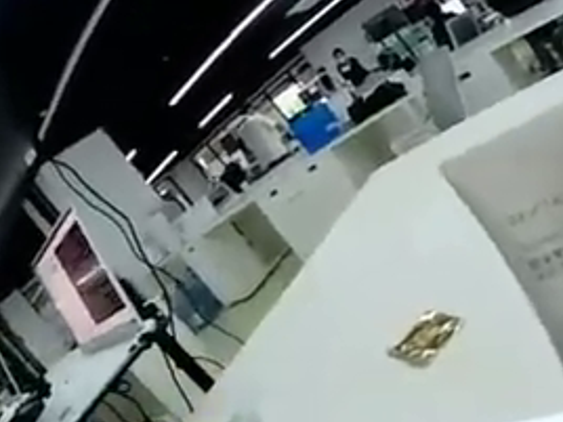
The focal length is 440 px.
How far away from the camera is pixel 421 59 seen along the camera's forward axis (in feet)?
7.12

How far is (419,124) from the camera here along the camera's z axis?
8.989ft

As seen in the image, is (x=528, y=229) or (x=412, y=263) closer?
(x=528, y=229)

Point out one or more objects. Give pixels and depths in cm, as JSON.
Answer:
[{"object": "small gold foil packet", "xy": [427, 339], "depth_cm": 39.4}]

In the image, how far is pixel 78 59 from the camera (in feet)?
11.16

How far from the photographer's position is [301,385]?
47.8 centimetres

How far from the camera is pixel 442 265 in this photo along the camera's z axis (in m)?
0.50

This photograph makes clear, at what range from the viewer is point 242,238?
3.99m

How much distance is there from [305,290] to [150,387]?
1.52 meters

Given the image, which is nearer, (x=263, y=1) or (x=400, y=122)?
(x=400, y=122)

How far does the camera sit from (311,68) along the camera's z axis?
18.194ft

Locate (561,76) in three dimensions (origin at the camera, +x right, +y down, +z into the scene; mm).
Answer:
(616, -332, 820)

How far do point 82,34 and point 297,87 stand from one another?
9.762 feet

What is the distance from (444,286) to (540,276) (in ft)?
1.11

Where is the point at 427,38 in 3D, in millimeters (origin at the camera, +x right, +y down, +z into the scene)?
(1642, -2027, 4637)

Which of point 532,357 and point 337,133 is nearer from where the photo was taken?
point 532,357

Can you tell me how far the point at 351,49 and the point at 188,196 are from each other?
9.100 ft

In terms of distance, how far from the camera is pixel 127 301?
684mm
